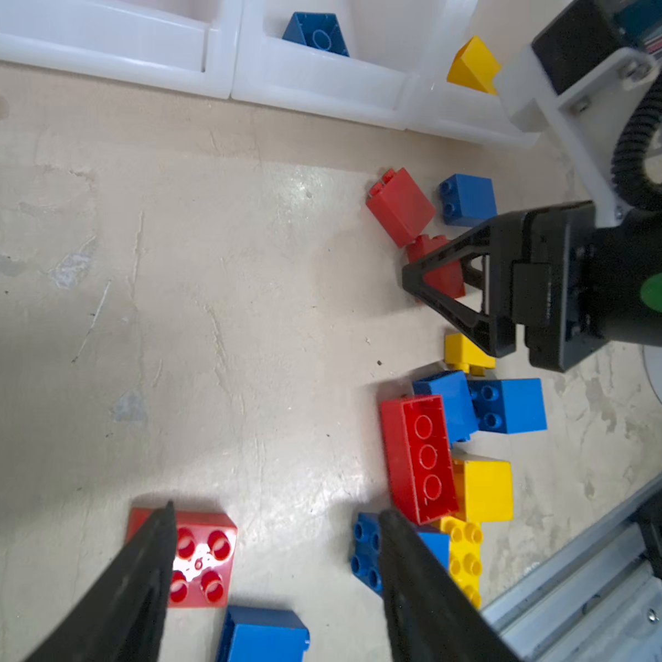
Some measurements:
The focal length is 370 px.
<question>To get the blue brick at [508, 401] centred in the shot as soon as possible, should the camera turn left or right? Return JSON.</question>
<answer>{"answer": "right"}</answer>
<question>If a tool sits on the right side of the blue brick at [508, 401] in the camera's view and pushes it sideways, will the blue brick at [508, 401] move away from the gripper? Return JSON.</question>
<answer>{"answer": "no"}</answer>
